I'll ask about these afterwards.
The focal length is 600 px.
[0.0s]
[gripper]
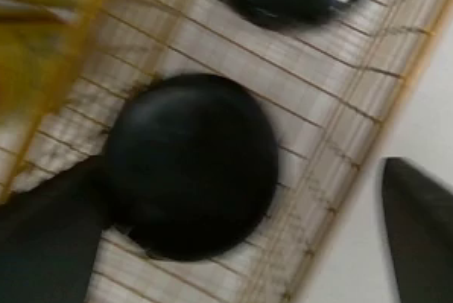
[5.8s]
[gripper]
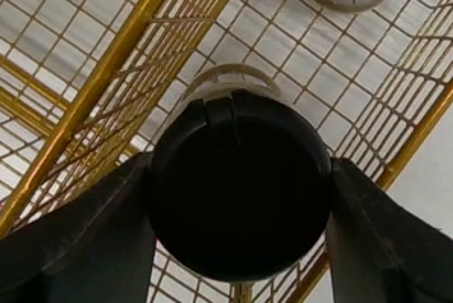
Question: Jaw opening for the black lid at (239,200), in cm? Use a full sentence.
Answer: The real-world width of the black lid at (239,200) is close to 4.1 cm.

